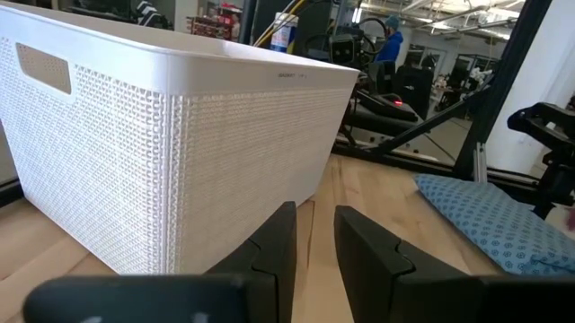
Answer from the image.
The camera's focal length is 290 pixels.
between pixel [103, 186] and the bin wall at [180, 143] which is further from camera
Pixel [103, 186]
